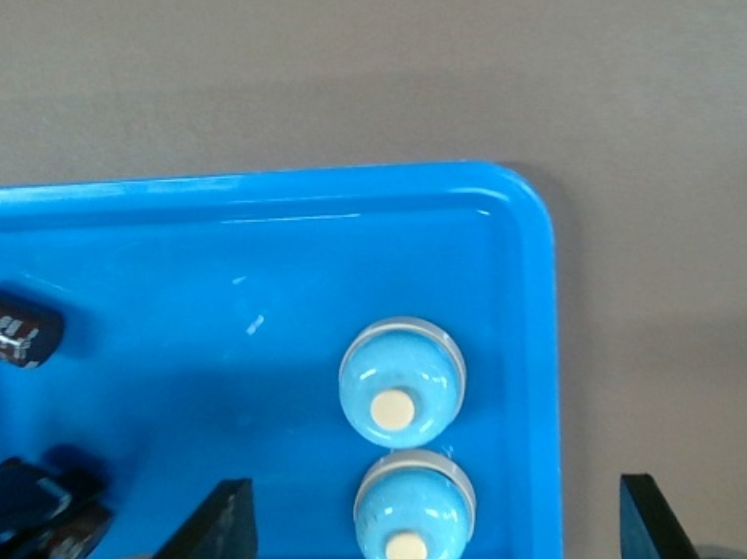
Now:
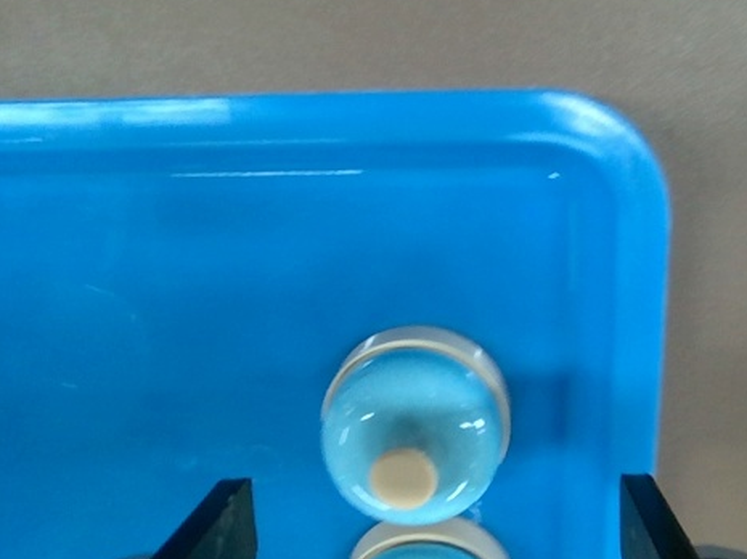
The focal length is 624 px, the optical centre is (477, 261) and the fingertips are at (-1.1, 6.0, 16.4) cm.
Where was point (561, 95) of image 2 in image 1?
[483, 163]
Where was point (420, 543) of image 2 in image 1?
[408, 468]
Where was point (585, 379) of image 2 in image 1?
[511, 354]
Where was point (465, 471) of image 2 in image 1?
[433, 411]
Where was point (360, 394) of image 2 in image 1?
[365, 358]
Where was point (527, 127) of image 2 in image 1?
[465, 184]
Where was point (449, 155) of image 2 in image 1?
[418, 202]
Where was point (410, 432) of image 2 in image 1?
[397, 381]
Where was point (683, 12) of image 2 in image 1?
[562, 106]
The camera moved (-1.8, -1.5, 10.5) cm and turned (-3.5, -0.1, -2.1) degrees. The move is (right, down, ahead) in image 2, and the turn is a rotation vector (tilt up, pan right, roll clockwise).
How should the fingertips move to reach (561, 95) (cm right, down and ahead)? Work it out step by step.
In image 1: (483, 163)
Lens distortion: small
With the camera's turn undone = (483, 163) rotated by (3.5, 0.1, 2.1) degrees = (488, 124)
Disparity in x = 488 - 561 = -73 px
Pixels from centre = 488 - 477 = 11 px
Depth = (focal length * move right - pixels from centre * move ahead) / disparity = (624 * (-1.8) - 11 * 10.5) / (-73) = (-1123.2 - 115.5) / (-73) = -1238.7 / (-73) = 17.0 cm
Right of the camera = (x - centre x) * depth / focal length = (561 - 477) * 17.0 / 624 = 2.3 cm
Down from the camera = (y - centre y) * depth / focal length = (95 - 261) * 17.0 / 624 = -4.5 cm
Offset = (right, down, depth) - fingertips = (2.3, -4.5, 17.0) - (-1.1, 6.0, 16.4) = (3.4, -10.5, 0.6) cm
Is that point where the fingertips would close? no
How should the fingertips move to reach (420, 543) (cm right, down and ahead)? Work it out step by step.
In image 1: (408, 468)
Lens distortion: small
With the camera's turn undone = (408, 468) rotated by (3.5, 0.1, 2.1) degrees = (404, 424)
Disparity in y = 424 - 543 = -119 px
Pixels from centre = 424 - 261 = 163 px
Depth = (focal length * move down - pixels from centre * move ahead) / disparity = (624 * (-1.5) - 163 * 10.5) / (-119) = (-936 - 1711.5) / (-119) = -2647.5 / (-119) = 22.2 cm
Right of the camera = (x - centre x) * depth / focal length = (420 - 477) * 22.2 / 624 = -2.0 cm
Down from the camera = (y - centre y) * depth / focal length = (543 - 261) * 22.2 / 624 = 10.0 cm
Offset = (right, down, depth) - fingertips = (-2.0, 10.0, 22.2) - (-1.1, 6.0, 16.4) = (-0.9, 4.0, 5.8) cm
Is that point where the fingertips would close? no
